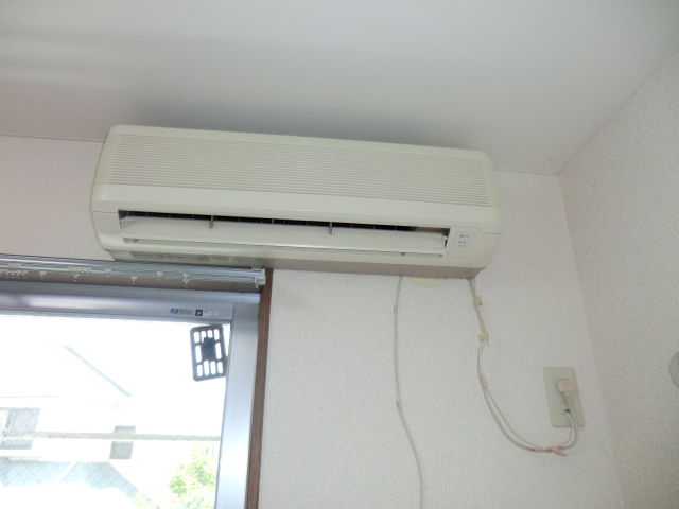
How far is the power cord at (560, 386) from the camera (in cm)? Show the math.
Opposite edges: (470, 279), (565, 456)
True size: about 41.8 cm
Size in the image = sqrt((565 - 470)^2 + (456 - 279)^2) = 201 px
Focal length: about 470 px
Distance = focal length * true size / size in the image = 470 * 41.8 / 201 = 97.7 cm
